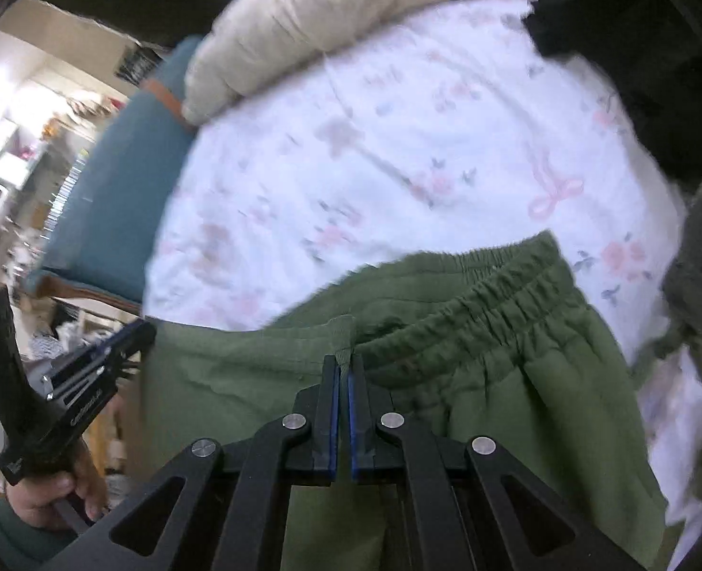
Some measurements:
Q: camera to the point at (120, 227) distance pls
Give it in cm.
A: 33.3 centimeters
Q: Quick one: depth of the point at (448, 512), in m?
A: 0.043 meters
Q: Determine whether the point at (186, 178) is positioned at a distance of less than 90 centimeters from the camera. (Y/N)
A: Y
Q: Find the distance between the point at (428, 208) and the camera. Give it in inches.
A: 7.6 inches
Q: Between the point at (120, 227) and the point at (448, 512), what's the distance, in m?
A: 0.483 meters
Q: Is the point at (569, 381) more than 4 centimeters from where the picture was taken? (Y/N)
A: Y
